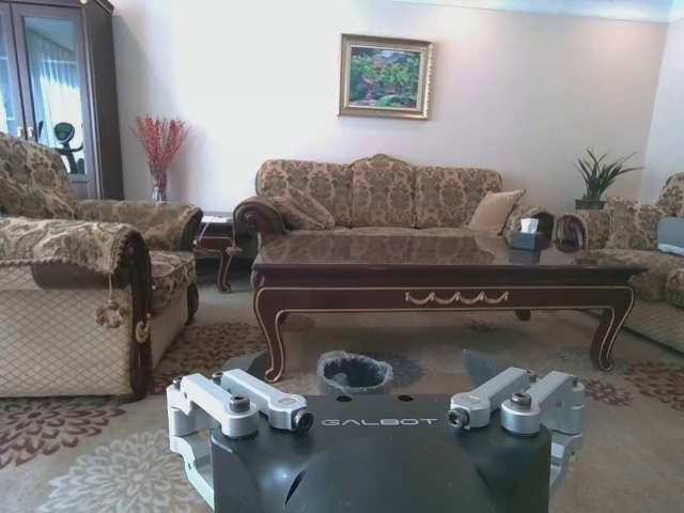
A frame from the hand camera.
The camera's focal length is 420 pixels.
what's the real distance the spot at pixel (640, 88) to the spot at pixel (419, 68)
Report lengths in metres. roughly 2.14 metres
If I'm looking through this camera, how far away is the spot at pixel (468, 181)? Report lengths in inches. roughly 140 inches
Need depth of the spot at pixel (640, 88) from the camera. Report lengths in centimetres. roughly 390 centimetres
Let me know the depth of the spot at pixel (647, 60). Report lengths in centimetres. roughly 385 centimetres
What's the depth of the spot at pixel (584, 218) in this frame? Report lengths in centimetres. roughly 277 centimetres
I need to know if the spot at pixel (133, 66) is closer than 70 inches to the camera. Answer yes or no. no
